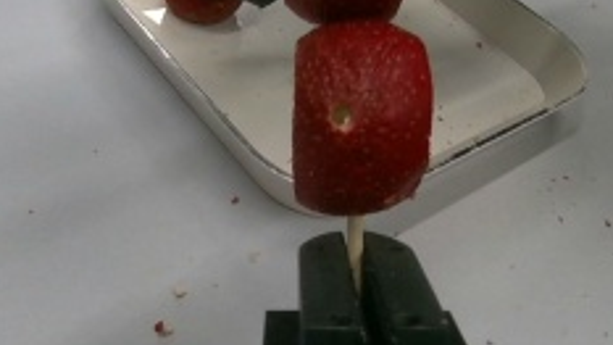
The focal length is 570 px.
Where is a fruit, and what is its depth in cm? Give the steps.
Position in the image: (364, 69)
Opposite edges: (363, 22), (363, 212)
Apparent span = 212 - 22 = 190 px
Actual span: about 2.7 cm
Distance from the camera = focal length * actual span / apparent span = 570 * 2.7 / 190 = 8.1 cm
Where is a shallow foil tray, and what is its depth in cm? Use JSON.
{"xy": [506, 64], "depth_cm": 23.2}
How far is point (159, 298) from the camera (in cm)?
14.2
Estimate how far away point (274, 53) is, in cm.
20.4
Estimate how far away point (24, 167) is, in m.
0.157
